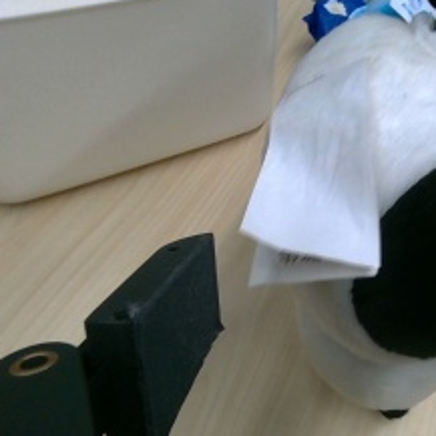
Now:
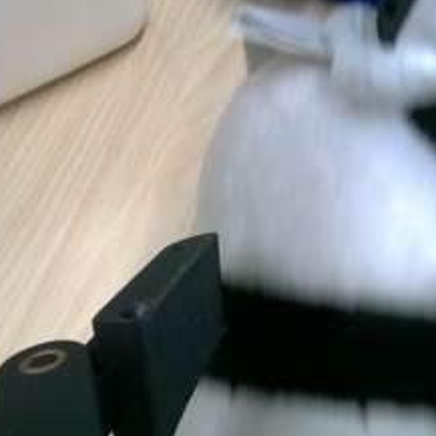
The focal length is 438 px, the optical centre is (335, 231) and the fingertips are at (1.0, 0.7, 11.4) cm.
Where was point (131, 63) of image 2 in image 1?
[252, 144]
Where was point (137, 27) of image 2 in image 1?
[262, 120]
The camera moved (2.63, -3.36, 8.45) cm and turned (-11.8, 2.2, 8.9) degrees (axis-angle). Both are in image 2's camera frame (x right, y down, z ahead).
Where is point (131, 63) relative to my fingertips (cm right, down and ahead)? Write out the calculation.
Same point in image 1: (252, 144)
Lens distortion: small
Corrected for the turn = (252, 144) rotated by (11.8, -2.2, -8.9) degrees = (208, 61)
Shift in x = 208 − 131 = 77 px
Pixels from centre = 208 − 335 = -127 px
Depth = (focal length × move right − pixels from centre × move ahead) / shift = (438 × 2.63 − (-127) × 8.45) / 77 = (1151.94 − (-1073.15)) / 77 = 2225.09 / 77 = 28.9 cm
Right of the camera ≈ -13.6 cm
Down from the camera ≈ -11.2 cm
Offset = (right, down, depth) − fingertips = (-13.6, -11.2, 28.9) − (1.0, 0.7, 11.4) = (-14.6, -11.9, 17.5) cm
Between the fingers? no
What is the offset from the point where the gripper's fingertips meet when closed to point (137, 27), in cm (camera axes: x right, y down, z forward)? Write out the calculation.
Same point in image 1: (262, 120)
Lens distortion: small
Corrected for the turn = (262, 120) rotated by (11.8, -2.2, -8.9) degrees = (213, 32)
Shift in x = 213 − 137 = 76 px
Pixels from centre = 213 − 335 = -122 px
Depth = (focal length × move right − pixels from centre × move ahead) / shift = (438 × 2.63 − (-122) × 8.45) / 76 = (1151.94 − (-1030.9)) / 76 = 2182.84 / 76 = 28.7 cm
Right of the camera ≈ -13.1 cm
Down from the camera ≈ -13.5 cm
Offset = (right, down, depth) − fingertips = (-13.1, -13.5, 28.7) − (1.0, 0.7, 11.4) = (-14.1, -14.2, 17.3) cm
Between the fingers? no
